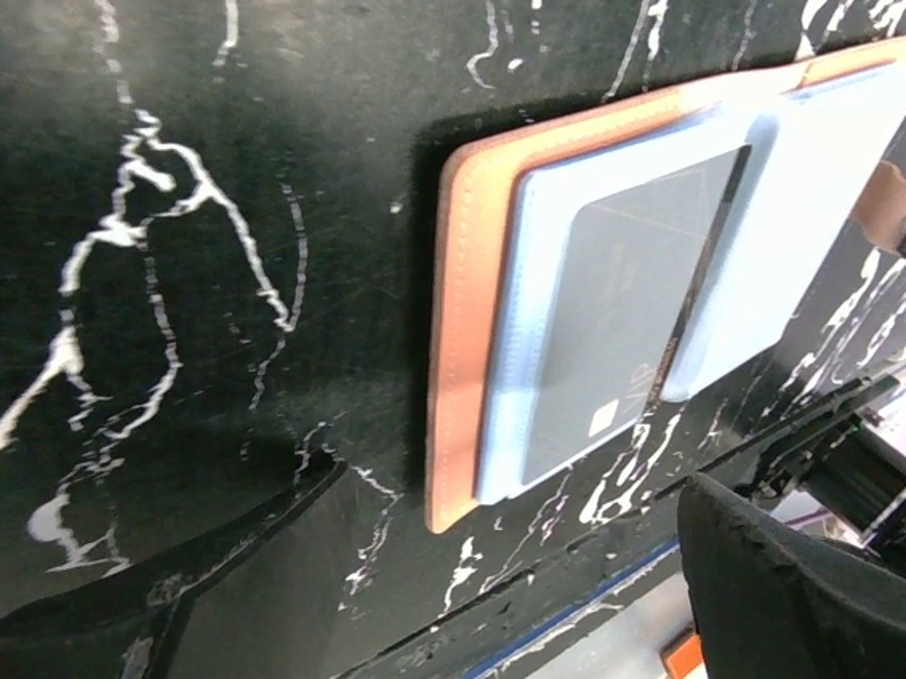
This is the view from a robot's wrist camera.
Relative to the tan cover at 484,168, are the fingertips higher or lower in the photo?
The fingertips are lower in the photo.

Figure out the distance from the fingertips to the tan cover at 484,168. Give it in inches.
I estimate 2.6 inches.

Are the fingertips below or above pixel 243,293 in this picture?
In the picture, the fingertips are below pixel 243,293.

